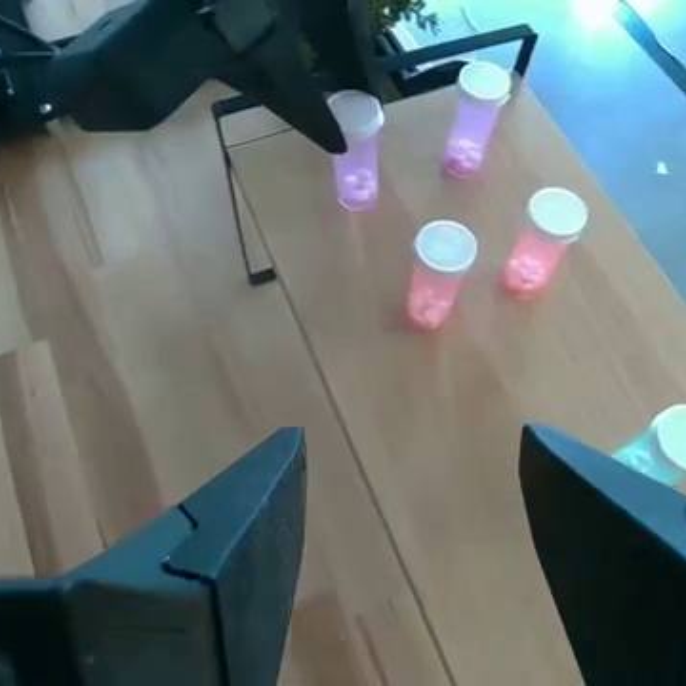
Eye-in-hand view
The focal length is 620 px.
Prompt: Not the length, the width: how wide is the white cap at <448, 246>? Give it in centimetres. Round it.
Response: ~3 centimetres.

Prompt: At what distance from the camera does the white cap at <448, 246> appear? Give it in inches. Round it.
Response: ~11 inches.

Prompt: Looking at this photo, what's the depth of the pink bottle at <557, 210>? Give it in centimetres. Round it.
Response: ~28 centimetres.

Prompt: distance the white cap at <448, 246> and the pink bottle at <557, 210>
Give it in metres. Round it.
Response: ~0.05 metres.

